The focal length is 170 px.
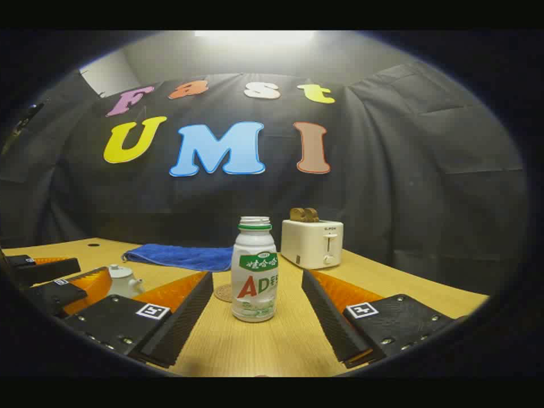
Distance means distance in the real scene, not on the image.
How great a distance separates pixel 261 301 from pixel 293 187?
1.639 feet

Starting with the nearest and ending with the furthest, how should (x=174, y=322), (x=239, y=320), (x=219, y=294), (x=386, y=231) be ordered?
(x=174, y=322) < (x=239, y=320) < (x=219, y=294) < (x=386, y=231)

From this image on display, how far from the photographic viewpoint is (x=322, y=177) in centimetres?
65.5

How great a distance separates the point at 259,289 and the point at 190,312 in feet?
0.426

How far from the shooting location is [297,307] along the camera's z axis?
0.245m

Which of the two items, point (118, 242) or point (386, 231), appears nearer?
point (118, 242)

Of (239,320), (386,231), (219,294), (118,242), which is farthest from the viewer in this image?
(386,231)

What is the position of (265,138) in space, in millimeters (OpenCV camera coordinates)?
(-16, -289, 620)

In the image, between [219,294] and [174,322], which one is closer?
[174,322]

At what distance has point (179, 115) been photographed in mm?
564

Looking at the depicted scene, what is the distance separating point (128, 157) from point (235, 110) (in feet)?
1.705

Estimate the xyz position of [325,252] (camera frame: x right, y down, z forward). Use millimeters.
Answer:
(149, 144, 432)

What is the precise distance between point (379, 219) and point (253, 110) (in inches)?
30.13

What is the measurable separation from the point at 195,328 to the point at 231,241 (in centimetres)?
44.1

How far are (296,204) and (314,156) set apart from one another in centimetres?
23.5

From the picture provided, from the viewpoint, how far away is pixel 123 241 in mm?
505

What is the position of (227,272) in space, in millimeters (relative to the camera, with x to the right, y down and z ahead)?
(-108, 195, 388)

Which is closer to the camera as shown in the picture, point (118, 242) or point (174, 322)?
point (174, 322)

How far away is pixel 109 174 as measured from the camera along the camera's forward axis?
48.6cm

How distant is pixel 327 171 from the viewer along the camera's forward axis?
659 millimetres

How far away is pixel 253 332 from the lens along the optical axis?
0.550ft

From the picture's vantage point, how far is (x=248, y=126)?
1.985 ft

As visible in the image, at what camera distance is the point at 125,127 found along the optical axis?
1.585 ft
